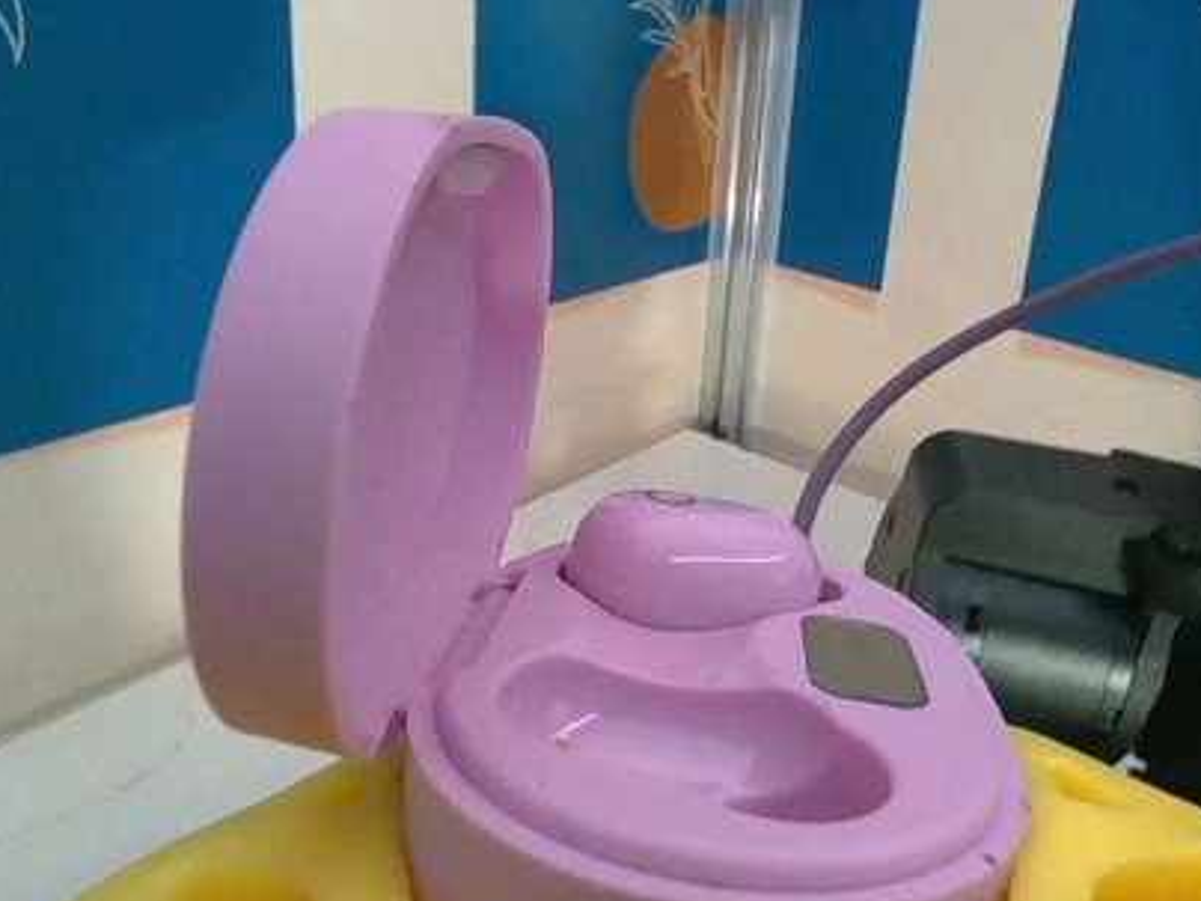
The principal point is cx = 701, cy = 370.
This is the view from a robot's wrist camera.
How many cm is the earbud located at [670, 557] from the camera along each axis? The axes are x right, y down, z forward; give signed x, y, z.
(-0.2, 1.4, 8.7)
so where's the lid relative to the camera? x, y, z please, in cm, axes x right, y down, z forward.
(-2.0, 1.0, 6.0)
